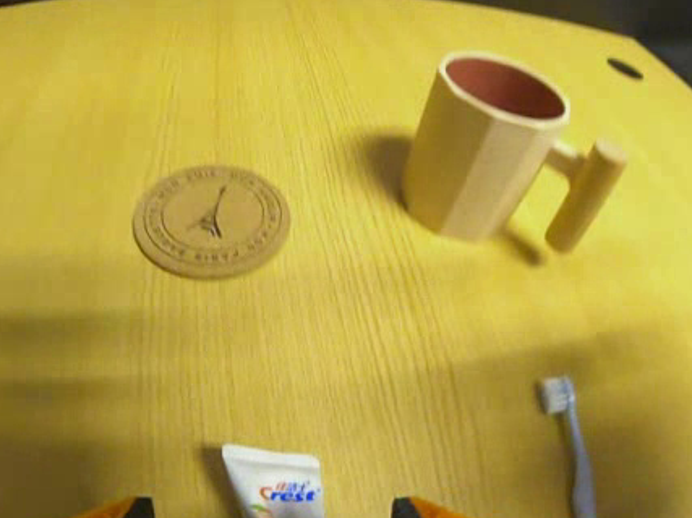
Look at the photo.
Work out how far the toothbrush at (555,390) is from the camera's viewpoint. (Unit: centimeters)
Estimated at 23.0 cm.
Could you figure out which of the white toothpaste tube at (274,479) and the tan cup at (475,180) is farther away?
It's the tan cup.
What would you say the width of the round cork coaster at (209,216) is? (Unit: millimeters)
About 88 mm across.
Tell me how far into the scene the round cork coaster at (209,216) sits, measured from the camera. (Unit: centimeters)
28.7 cm.
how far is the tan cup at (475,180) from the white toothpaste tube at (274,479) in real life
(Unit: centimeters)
Looks like 19.7 cm.
